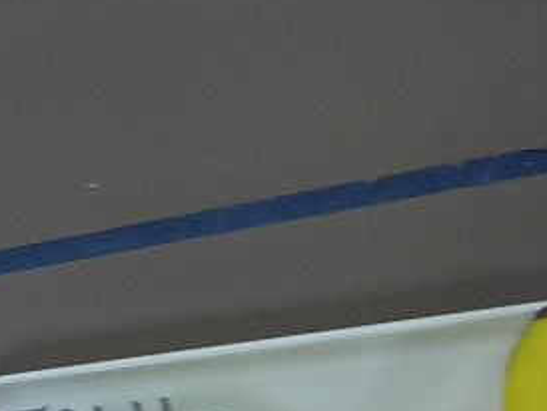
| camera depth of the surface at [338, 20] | 34.7 cm |
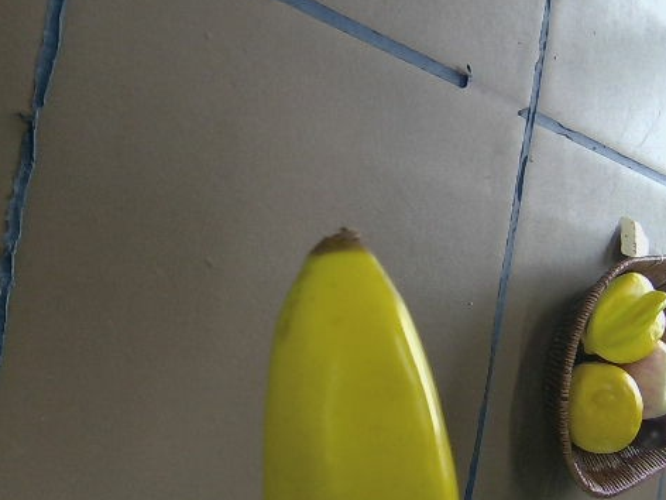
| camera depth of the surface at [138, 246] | 34.4 cm |
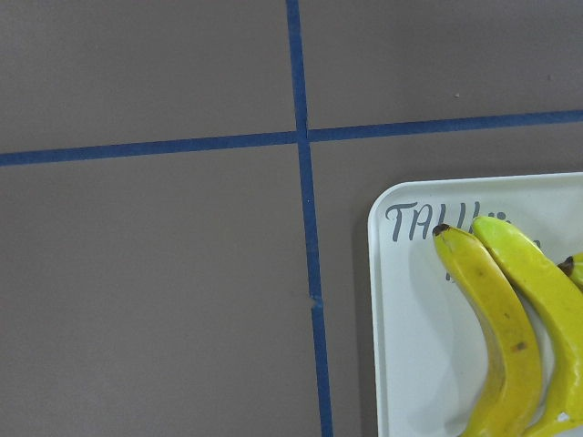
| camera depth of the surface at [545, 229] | 35.5 cm |
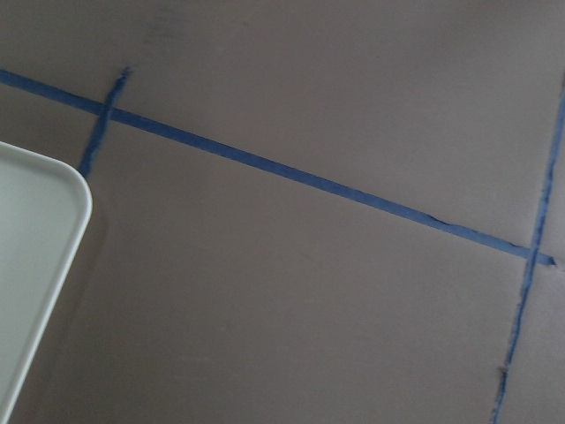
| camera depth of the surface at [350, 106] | 36.4 cm |
